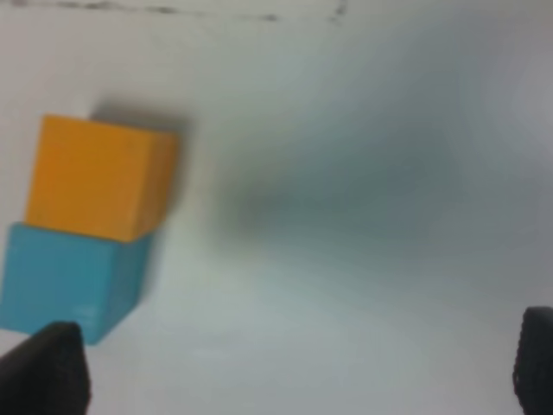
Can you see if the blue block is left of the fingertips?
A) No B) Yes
B) Yes
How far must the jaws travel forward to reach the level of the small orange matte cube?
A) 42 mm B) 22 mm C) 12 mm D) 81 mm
D) 81 mm
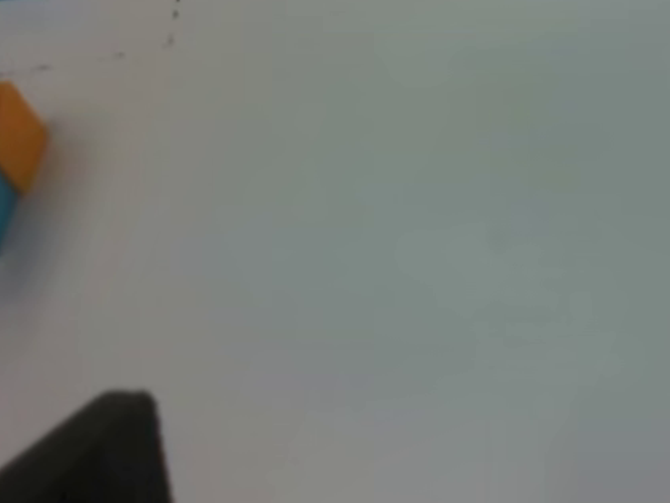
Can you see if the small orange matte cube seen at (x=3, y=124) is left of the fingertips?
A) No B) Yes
B) Yes
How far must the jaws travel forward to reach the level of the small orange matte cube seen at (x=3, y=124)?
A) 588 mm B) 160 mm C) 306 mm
C) 306 mm
